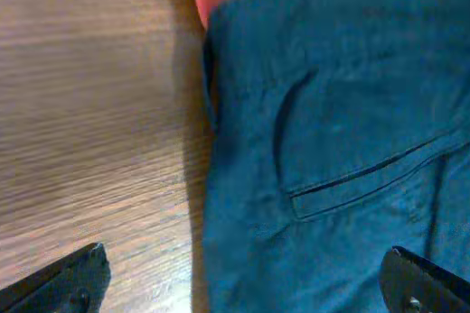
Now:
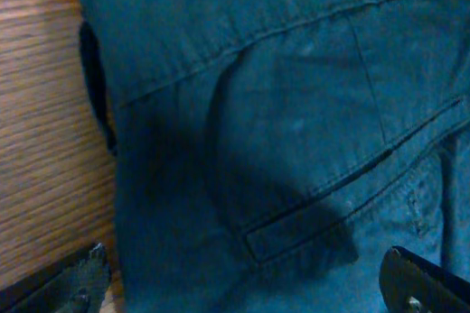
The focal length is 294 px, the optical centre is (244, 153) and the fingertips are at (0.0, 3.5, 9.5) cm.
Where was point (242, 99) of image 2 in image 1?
[304, 105]
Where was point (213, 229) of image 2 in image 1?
[271, 191]
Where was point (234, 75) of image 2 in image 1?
[301, 88]
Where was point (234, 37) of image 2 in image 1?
[305, 62]
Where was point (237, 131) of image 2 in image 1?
[297, 126]
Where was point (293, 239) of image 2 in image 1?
[323, 206]
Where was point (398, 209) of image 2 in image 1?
[397, 200]
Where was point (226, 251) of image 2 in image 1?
[276, 207]
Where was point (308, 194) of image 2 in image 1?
[338, 176]
